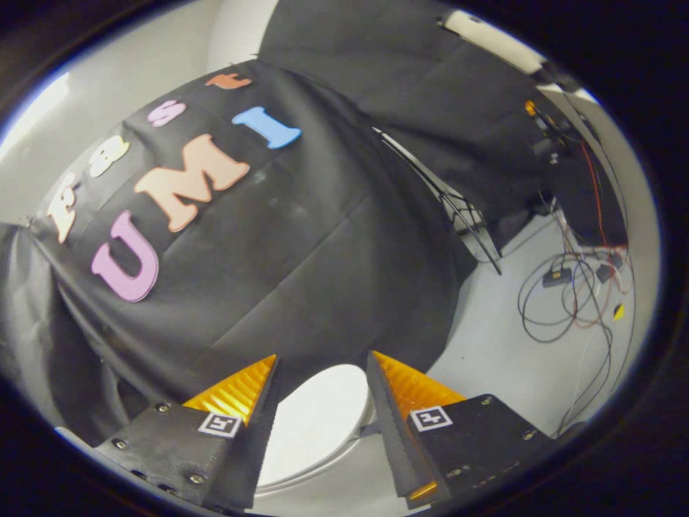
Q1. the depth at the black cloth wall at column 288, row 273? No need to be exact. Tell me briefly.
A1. Estimated at 0.71 meters.

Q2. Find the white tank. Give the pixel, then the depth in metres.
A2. I can't spot any white tank.

